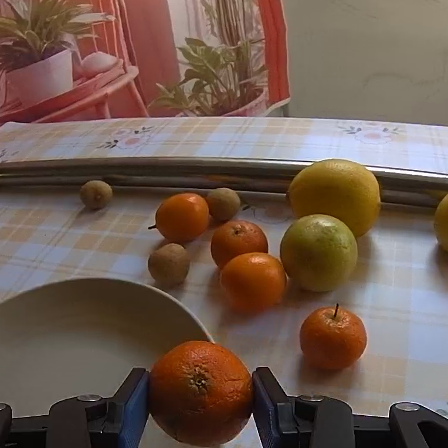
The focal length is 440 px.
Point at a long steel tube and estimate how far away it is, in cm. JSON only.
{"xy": [163, 172], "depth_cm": 37.7}
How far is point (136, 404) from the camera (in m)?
0.112
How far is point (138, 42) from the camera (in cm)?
86.1
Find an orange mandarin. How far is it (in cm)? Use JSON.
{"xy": [201, 392], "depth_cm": 12.3}
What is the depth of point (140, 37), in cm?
85.7
